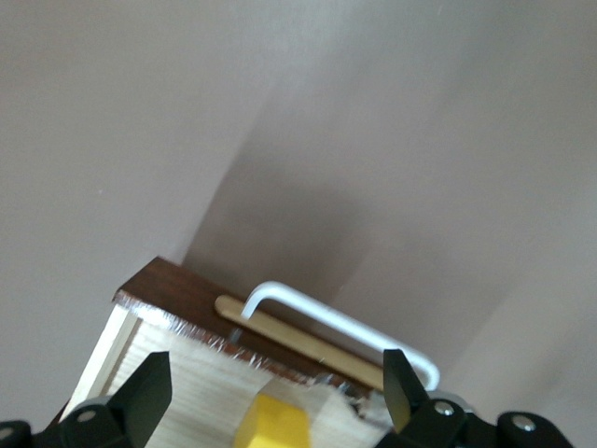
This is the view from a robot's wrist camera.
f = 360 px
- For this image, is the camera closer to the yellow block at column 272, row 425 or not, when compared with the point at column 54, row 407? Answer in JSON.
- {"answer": true}
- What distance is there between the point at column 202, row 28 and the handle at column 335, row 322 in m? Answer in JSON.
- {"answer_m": 0.292}
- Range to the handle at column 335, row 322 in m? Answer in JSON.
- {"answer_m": 0.266}
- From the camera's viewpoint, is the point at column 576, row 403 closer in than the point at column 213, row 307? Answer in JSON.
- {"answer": false}
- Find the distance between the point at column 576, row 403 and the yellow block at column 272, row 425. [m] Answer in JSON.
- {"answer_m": 0.419}
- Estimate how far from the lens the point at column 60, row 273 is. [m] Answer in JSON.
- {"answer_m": 0.397}
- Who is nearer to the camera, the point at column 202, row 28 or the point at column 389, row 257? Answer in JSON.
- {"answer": "point at column 202, row 28"}
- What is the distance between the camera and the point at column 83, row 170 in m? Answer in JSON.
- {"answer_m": 0.371}
